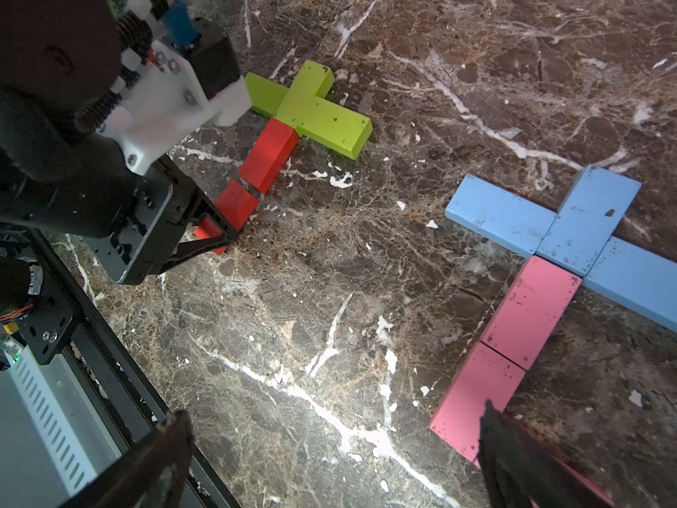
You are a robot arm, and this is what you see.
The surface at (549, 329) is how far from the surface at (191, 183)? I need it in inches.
Roughly 9.3 inches.
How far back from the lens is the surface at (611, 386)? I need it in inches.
Roughly 6.6 inches.
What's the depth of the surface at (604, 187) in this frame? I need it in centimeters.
Roughly 17.7 centimeters.
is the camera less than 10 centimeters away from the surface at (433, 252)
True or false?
False.
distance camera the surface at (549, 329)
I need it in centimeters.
Roughly 17.1 centimeters.
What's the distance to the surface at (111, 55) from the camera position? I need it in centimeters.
Roughly 9.6 centimeters.
